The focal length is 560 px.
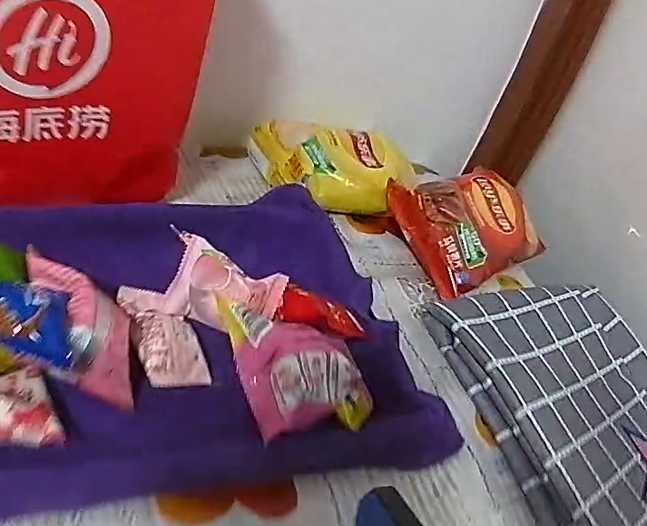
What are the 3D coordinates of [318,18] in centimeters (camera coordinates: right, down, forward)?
(0.8, -24.4, 52.6)

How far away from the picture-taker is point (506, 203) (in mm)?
575

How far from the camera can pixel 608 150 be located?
631 mm

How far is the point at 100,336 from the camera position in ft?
0.913

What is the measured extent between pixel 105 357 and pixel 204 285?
0.088 m

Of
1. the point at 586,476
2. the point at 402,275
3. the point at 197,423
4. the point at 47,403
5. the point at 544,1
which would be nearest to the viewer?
the point at 47,403

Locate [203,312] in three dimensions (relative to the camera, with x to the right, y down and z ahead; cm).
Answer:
(-7.8, 3.2, 35.8)

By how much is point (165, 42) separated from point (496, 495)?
386 mm

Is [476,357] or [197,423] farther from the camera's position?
[476,357]

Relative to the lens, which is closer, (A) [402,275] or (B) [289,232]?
(B) [289,232]

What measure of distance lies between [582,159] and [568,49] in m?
0.139

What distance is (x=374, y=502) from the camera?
106 mm

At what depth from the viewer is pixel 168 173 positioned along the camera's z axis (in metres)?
0.441

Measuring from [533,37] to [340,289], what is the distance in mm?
479

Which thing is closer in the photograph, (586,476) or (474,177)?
(586,476)

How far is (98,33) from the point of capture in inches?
12.67

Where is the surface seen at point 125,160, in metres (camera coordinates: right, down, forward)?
(-0.147, -0.082, 0.406)

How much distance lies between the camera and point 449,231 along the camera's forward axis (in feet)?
1.658

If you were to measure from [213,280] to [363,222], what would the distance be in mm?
242

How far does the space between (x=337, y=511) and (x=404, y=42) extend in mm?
490

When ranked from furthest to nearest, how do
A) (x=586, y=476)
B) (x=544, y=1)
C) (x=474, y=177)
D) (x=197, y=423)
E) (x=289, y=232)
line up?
(x=544, y=1)
(x=474, y=177)
(x=289, y=232)
(x=586, y=476)
(x=197, y=423)

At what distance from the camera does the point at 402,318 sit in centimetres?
46.7

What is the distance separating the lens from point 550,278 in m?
0.726
